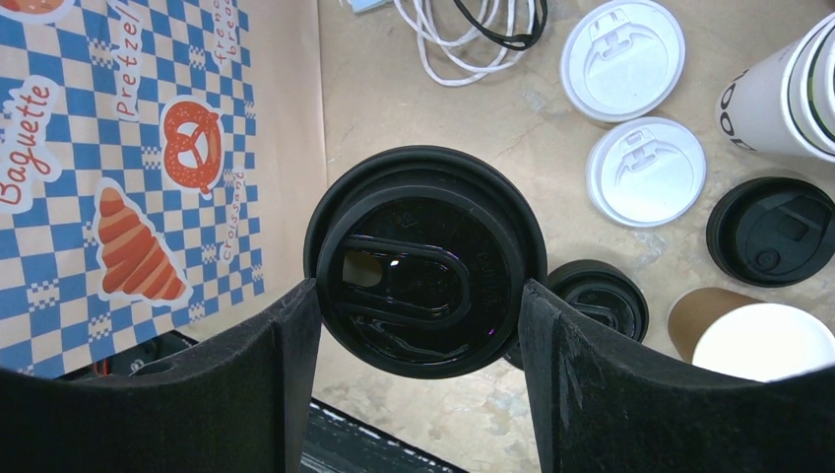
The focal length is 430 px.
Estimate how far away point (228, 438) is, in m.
0.07
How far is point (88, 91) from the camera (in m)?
0.20
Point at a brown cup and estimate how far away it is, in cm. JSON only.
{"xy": [708, 303], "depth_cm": 31.9}
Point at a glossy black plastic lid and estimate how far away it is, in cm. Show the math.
Location: (587, 281)
Opposite edges: (557, 269), (648, 315)
Size in pixels = √((648 - 557)² + (315 - 269)²) = 102 px
Actual size ≈ 8.0 cm
Depth = focal length · actual size / size in pixels = 430 · 8.0 / 102 = 33.7 cm
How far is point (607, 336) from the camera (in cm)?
9.3
